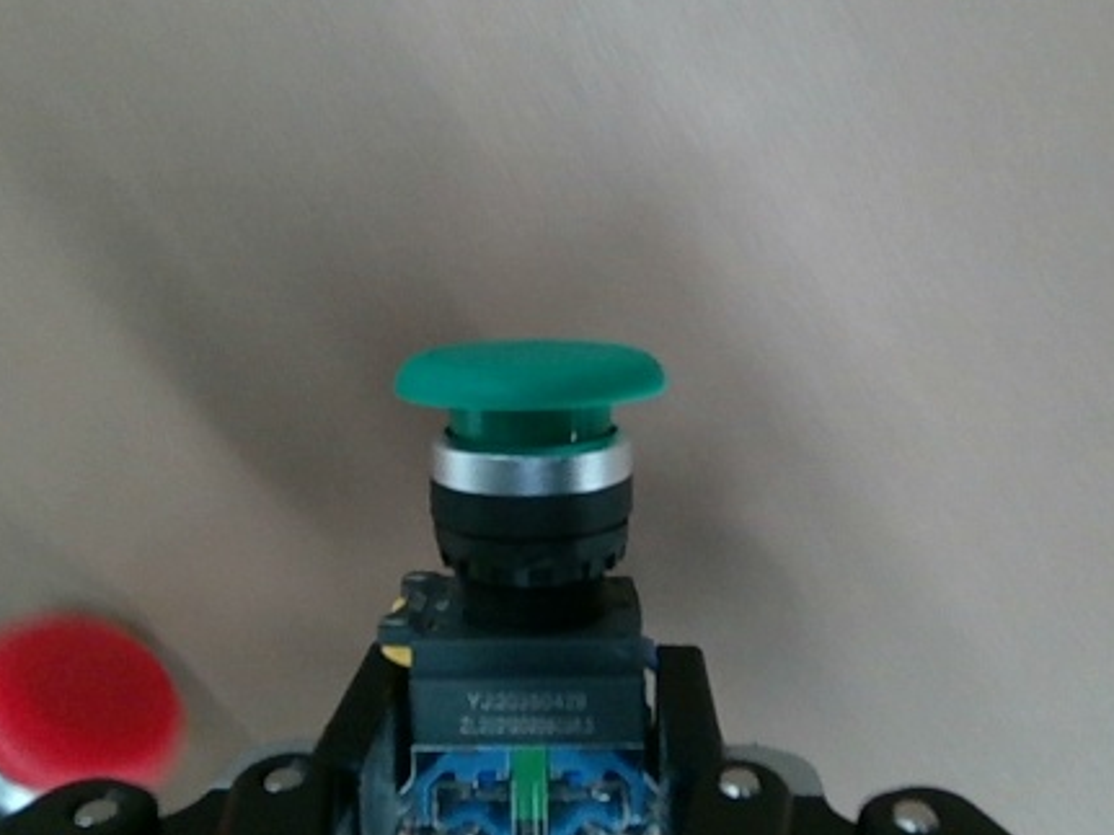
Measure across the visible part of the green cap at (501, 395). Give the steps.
True size ≈ 3.6 cm
Opposite edges: (399, 395), (650, 395)
Size in pixels = 650 − 399 = 251 px
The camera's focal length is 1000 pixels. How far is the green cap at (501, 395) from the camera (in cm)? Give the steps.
Depth = focal length × true size / size in pixels = 1000 × 3.6 / 251 = 14.3 cm
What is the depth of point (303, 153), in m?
0.185
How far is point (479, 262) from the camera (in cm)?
18.9
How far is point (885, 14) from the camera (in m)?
0.182
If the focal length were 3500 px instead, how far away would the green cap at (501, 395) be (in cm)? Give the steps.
Depth = focal length × true size / size in pixels = 3500 × 3.6 / 251 = 50.2 cm
